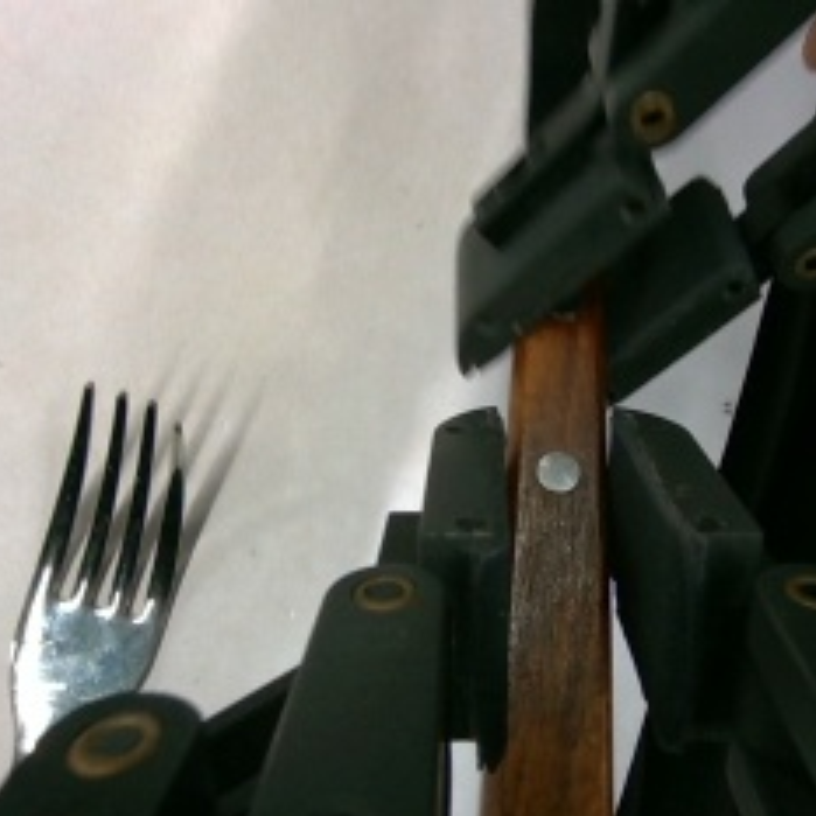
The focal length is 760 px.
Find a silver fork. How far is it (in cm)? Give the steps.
Location: (89, 635)
Opposite edges: (38, 566), (169, 604)
Size in pixels = √((169 − 38)² + (604 − 566)²) = 136 px
Actual size ≈ 2.4 cm
Distance = focal length × actual size ÷ size in pixels = 760 × 2.4 ÷ 136 = 13.4 cm
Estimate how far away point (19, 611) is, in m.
0.138
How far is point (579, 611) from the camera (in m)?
0.081
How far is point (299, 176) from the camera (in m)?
0.158
